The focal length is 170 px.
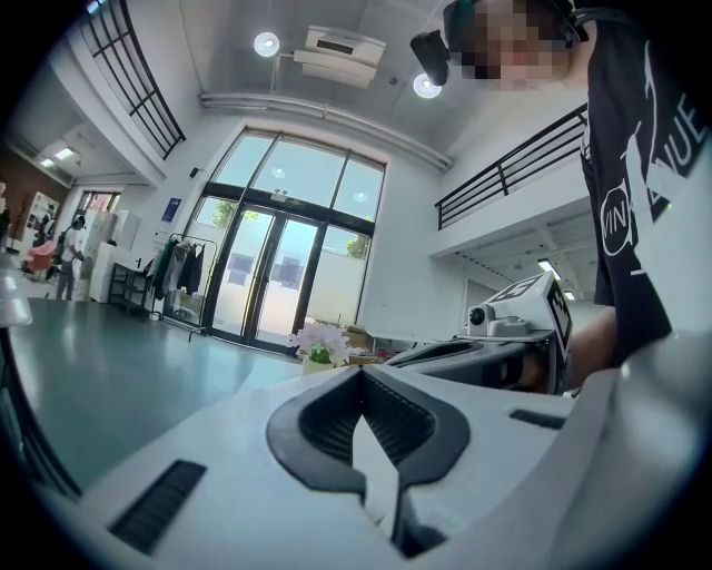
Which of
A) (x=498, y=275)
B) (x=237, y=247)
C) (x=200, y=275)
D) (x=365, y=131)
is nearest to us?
(x=200, y=275)

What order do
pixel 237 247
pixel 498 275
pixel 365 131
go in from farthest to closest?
pixel 498 275
pixel 365 131
pixel 237 247

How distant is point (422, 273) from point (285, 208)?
291.5 cm

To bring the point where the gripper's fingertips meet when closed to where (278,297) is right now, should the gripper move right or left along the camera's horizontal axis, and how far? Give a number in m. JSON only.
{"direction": "left", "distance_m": 1.340}

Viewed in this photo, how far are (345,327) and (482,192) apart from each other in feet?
10.80

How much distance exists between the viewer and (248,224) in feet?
8.82

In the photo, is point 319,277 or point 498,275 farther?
point 498,275

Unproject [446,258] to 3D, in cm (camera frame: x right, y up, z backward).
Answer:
(195.7, 52.9, -340.9)

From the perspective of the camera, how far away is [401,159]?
11.259 ft

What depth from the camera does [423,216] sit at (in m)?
3.37

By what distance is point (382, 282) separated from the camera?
2.99 meters

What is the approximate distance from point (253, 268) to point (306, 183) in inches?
78.69

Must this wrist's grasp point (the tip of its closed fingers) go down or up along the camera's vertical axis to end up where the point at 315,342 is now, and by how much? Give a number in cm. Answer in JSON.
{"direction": "down", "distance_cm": 12.9}

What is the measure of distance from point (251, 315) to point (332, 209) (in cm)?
240.9

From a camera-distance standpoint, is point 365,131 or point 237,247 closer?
point 237,247

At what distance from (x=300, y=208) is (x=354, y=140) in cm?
203.3

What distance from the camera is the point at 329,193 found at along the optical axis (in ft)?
10.36

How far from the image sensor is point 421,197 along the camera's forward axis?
341.7 cm

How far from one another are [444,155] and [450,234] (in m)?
2.32

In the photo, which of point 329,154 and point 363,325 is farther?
point 329,154

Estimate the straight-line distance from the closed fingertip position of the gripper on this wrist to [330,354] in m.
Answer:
0.41

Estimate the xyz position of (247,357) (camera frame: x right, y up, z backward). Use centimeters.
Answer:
(-158.7, -108.8, -206.7)

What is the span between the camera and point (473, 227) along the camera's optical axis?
2.28 metres

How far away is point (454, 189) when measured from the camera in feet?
10.19

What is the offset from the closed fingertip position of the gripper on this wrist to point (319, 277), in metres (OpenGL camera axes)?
(-0.669, 0.146, -2.822)

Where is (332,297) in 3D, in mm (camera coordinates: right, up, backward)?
(-445, -263, -2945)

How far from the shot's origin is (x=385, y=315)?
2.94 metres
